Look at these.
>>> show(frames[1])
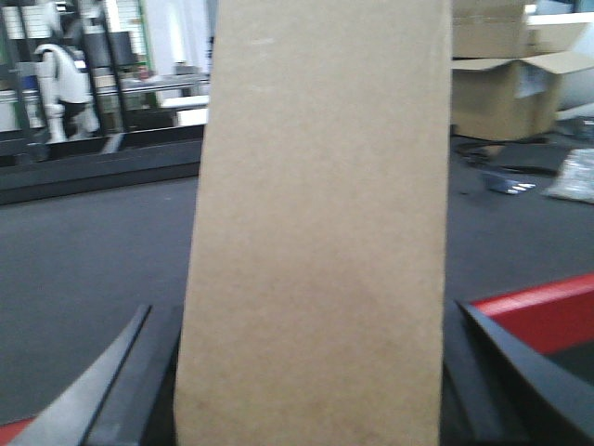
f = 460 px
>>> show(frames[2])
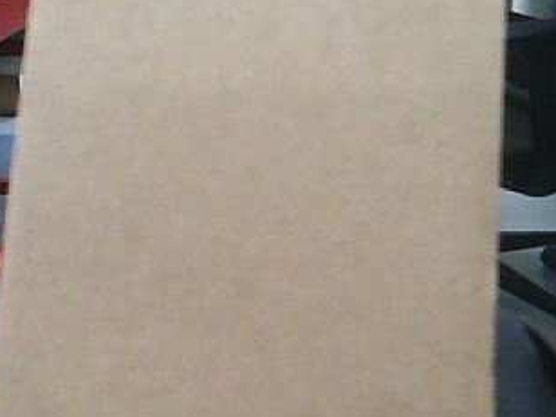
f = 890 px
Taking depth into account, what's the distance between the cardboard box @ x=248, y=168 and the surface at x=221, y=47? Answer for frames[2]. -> around 1.2 cm
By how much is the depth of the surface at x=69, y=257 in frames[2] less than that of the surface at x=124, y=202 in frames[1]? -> 109.0 cm
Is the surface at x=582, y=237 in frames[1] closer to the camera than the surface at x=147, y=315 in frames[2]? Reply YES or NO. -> NO
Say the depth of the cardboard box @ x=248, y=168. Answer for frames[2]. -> around 8.5 cm
